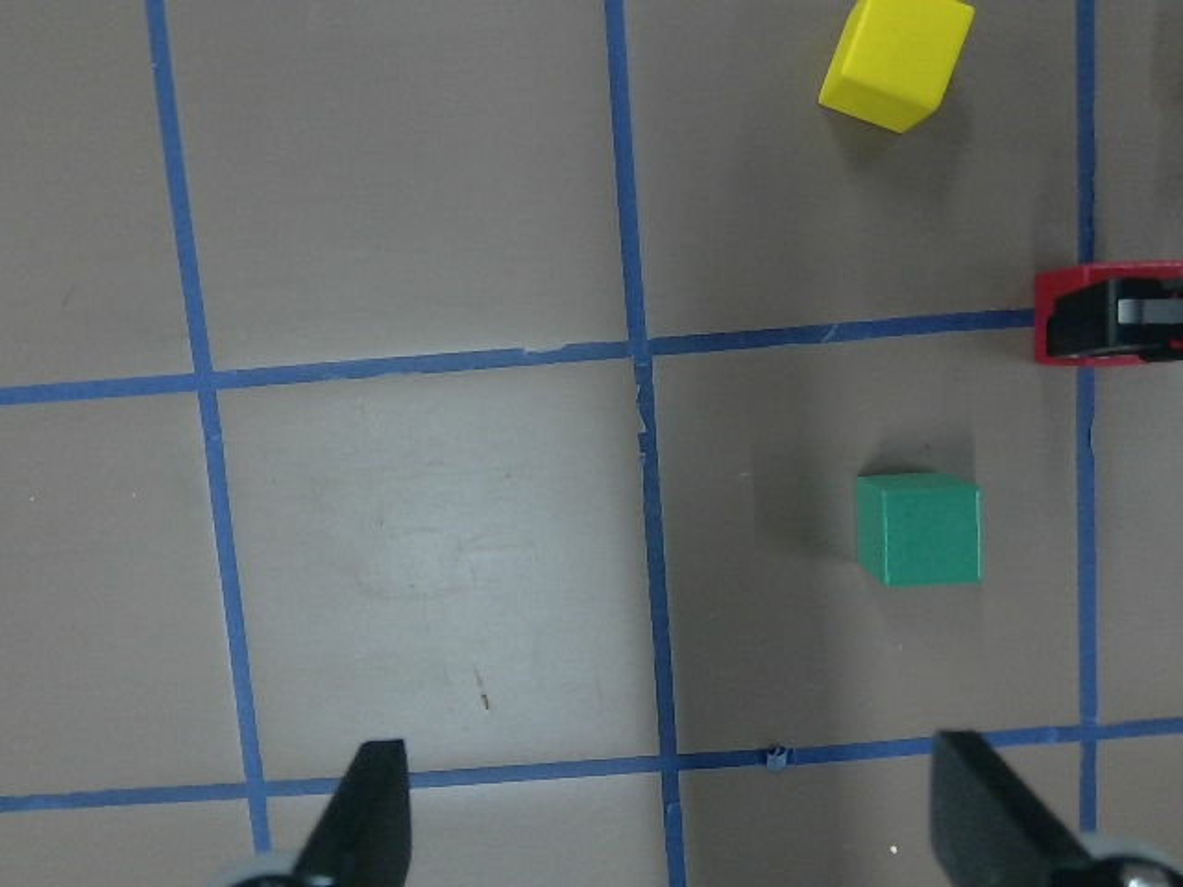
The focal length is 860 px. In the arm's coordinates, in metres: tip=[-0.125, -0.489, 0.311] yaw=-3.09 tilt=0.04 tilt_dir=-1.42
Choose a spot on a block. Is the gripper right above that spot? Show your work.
Block: pixel (890, 74)
Going straight down, the gripper lands at: (626, 509)
Gap right in the picture ~ 0.126 m
Gap up in the picture ~ 0.210 m
Picture right, in the arm's axes = (cos(yaw), sin(yaw)) = (cos(-3.09), sin(-3.09)) = (-0.999, -0.052)
Picture up, in the arm's axes = (-sin(yaw), cos(yaw)) = (0.052, -0.999)
Move = gap right * picture right + gap up * picture up = 0.126 * (-0.999, -0.052) + 0.210 * (0.052, -0.999) = (-0.115, -0.216) m
Target = tip + move = (-0.125, -0.489) + (-0.115, -0.216) = (-0.240, -0.705) m
Distance to move = sqrt((-0.115)**2 + (-0.216)**2) = 0.245 m
Lined up (within 0.02 m)? 0.245 >= 0.02, so no
